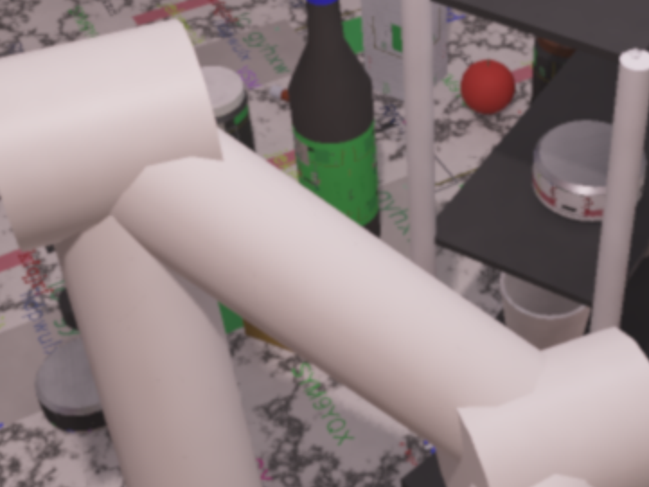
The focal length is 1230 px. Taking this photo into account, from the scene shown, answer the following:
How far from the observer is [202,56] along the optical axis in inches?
57.65

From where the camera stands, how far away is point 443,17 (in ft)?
4.414

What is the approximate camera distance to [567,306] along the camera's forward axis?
1077 millimetres

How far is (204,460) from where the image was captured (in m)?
0.724

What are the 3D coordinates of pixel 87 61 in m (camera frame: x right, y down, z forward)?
(-0.119, -0.092, 0.639)

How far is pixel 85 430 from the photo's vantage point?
1.083 metres

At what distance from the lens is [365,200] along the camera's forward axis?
3.835 ft

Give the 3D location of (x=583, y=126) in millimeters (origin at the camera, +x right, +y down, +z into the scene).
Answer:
(199, -90, 934)

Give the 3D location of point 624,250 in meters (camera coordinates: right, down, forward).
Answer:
(0.197, 0.005, 0.796)

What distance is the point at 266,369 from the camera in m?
1.125

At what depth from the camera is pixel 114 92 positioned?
0.630 meters

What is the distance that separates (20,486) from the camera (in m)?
1.061
